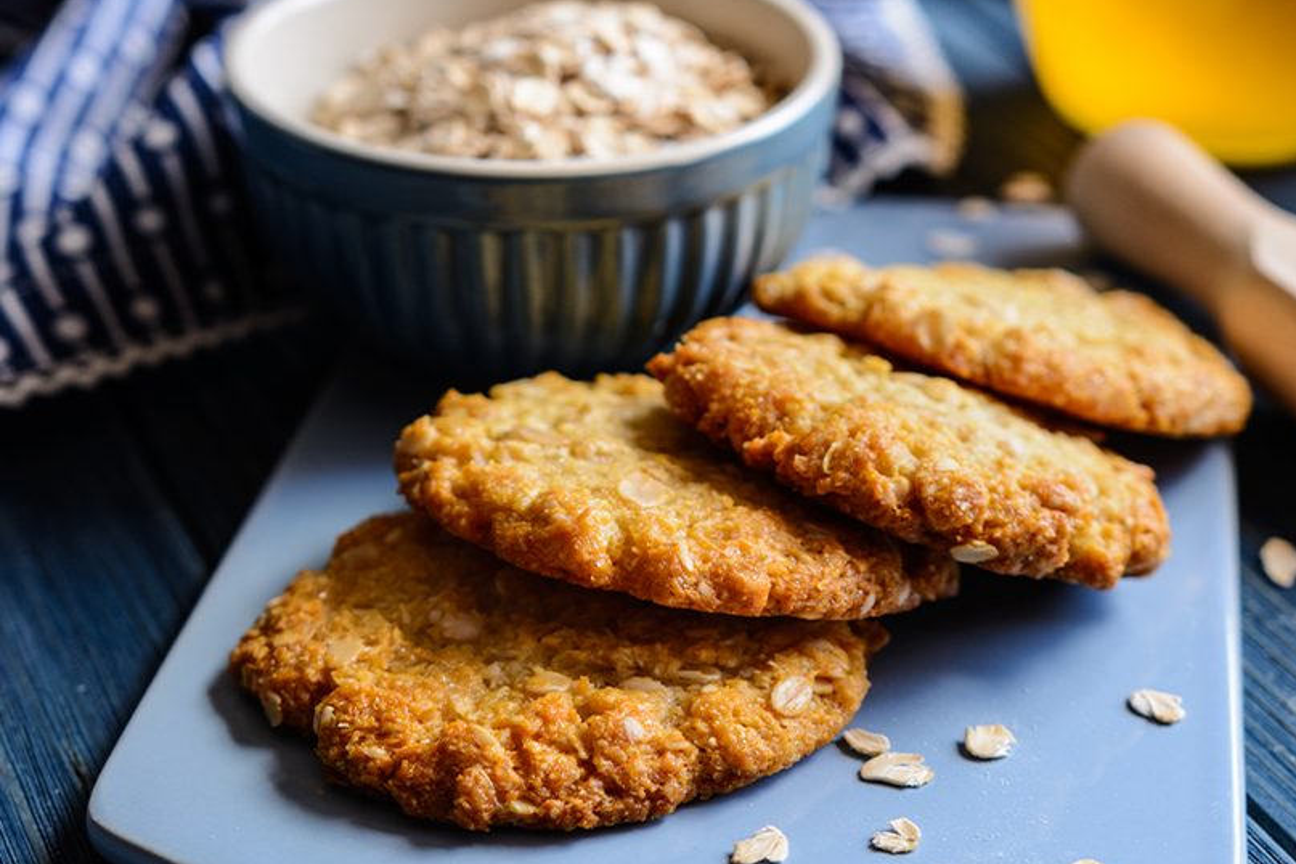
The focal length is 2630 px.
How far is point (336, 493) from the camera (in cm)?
41.4
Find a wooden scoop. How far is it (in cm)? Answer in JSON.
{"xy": [1293, 309], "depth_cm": 43.8}
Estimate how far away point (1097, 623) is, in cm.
39.4
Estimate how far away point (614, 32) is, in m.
0.441
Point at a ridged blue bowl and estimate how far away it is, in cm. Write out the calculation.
Pixel: (529, 219)
Opposite edges: (248, 159), (819, 169)
Size in the image = √((819 - 248)² + (169 - 159)²) = 571 px
Real size ≈ 9.2 cm
Depth = focal length · real size / size in the image = 2630 · 9.2 / 571 = 42.4 cm
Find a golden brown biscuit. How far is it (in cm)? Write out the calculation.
Pixel: (537, 686)
Opposite edges: (235, 651), (847, 720)
Size in the image = √((847 - 235)² + (720 - 651)²) = 616 px
Real size ≈ 8.5 cm
Depth = focal length · real size / size in the image = 2630 · 8.5 / 616 = 36.3 cm
